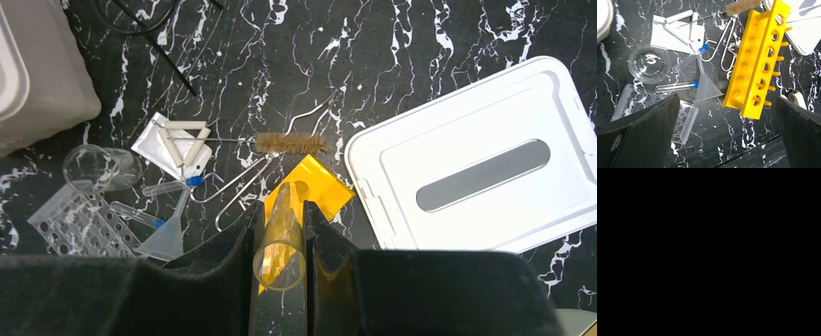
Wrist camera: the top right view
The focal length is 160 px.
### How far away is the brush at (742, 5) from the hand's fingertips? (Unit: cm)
26.6 cm

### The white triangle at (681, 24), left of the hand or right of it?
left

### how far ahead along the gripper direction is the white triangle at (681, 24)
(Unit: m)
0.201 m

